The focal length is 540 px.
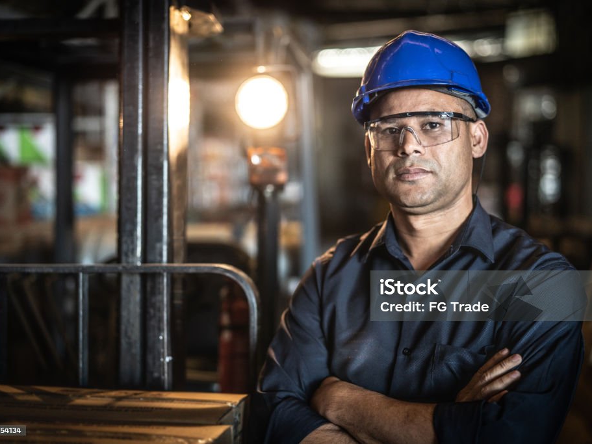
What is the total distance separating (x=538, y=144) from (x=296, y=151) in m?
4.52

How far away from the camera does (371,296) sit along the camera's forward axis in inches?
84.6

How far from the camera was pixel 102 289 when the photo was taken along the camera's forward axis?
476 cm

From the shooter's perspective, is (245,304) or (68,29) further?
(245,304)

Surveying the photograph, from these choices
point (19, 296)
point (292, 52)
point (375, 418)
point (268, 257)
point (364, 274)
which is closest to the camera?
point (375, 418)

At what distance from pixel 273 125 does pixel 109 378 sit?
8.10 feet

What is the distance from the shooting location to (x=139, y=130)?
8.43 feet

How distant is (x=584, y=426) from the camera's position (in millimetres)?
3856

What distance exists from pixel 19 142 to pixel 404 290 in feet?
26.1

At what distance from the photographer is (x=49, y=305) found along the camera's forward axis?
4.10m

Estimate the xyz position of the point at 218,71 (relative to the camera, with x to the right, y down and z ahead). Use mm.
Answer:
(-786, -1534, 5460)

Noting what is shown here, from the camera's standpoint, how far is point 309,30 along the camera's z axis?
1132 cm

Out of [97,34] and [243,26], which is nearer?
[97,34]

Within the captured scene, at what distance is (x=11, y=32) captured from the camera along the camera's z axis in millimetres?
2711

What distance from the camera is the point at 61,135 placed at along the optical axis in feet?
17.2

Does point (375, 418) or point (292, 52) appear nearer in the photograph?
point (375, 418)

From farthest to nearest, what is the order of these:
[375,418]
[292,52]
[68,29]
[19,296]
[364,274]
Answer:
1. [292,52]
2. [19,296]
3. [68,29]
4. [364,274]
5. [375,418]

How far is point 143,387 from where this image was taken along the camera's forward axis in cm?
257

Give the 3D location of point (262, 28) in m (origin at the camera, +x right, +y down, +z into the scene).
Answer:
(-0.28, -1.61, 4.47)

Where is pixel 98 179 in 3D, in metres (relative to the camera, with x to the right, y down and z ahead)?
(-3.20, -0.70, 8.74)

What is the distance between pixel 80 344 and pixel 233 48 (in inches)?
147

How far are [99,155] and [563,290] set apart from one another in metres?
10.4

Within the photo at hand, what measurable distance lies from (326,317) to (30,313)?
2809 millimetres
